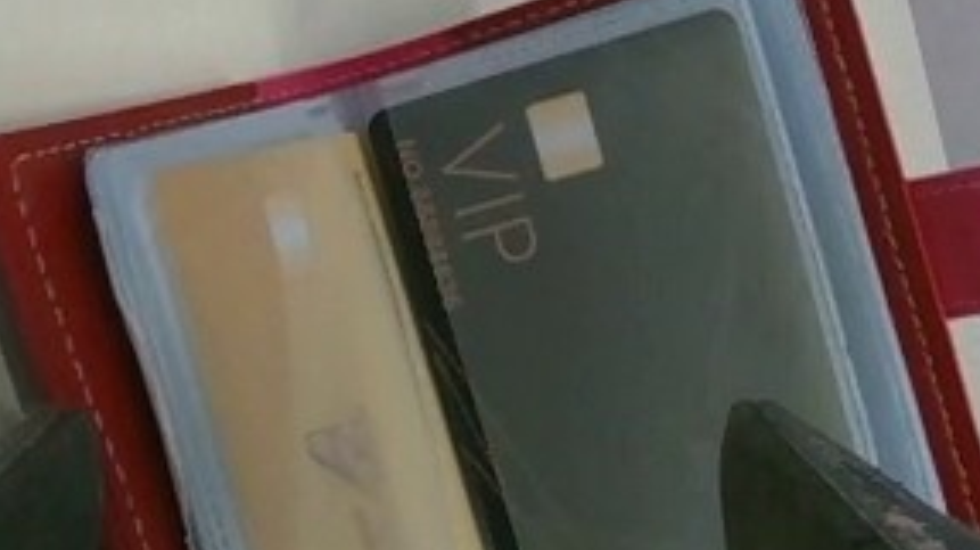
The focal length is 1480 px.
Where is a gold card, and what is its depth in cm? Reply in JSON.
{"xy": [268, 220], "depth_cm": 17.6}
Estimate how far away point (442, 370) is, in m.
0.20
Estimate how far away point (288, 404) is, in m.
0.17
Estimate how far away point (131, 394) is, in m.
0.16
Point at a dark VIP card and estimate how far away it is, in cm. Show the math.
Position in the image: (609, 271)
Endpoints: (448, 398), (814, 286)
Size in the image = sqrt((814 - 448)^2 + (398 - 286)^2) = 383 px
Physical size: about 5.0 cm
Depth = focal length * physical size / size in the image = 1480 * 5.0 / 383 = 19.3 cm
